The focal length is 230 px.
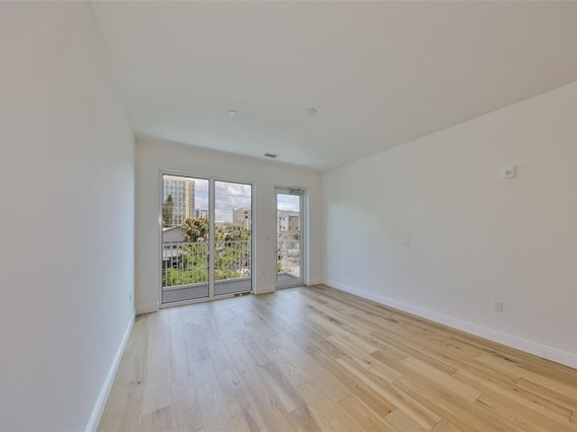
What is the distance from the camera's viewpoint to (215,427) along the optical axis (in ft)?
4.92

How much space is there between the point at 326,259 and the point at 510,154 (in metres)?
3.55

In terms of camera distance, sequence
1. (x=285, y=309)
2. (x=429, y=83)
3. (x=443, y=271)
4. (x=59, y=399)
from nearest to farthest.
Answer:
(x=59, y=399) < (x=429, y=83) < (x=443, y=271) < (x=285, y=309)

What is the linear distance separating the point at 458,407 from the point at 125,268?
134 inches

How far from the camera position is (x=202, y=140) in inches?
136

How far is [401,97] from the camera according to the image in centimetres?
235

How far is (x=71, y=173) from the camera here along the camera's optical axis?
1205 mm

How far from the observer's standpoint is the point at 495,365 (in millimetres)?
2104

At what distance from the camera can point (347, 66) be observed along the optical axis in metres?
1.90

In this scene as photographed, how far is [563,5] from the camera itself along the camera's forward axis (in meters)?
1.39

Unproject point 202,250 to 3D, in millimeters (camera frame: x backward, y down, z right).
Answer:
(-4117, 637, -1556)

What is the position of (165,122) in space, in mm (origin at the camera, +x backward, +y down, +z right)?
(-2896, -1199, -1571)

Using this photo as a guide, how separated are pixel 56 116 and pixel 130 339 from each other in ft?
8.58

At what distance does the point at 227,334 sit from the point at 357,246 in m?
2.76

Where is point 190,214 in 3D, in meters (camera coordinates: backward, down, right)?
(-4.00, -0.03, -1.72)

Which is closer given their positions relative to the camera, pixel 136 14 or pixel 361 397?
pixel 136 14

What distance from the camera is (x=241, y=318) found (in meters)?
3.23

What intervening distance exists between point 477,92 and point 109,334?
4.10 m

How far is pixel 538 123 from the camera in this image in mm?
2269

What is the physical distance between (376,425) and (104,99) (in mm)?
3092

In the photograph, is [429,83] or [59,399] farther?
[429,83]

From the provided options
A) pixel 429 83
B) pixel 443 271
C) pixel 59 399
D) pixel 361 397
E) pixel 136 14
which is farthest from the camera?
pixel 443 271

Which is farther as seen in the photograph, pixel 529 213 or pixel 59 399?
pixel 529 213
